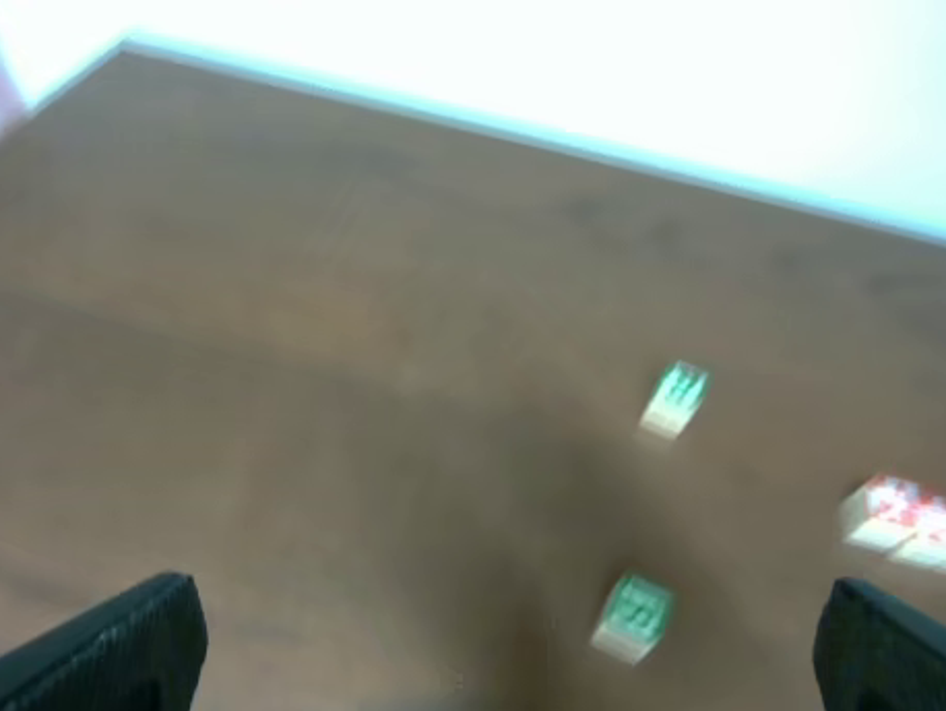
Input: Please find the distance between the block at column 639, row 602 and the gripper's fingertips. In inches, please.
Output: 12 inches
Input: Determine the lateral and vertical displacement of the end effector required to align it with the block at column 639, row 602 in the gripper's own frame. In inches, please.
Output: right: 3 inches, then down: 8 inches
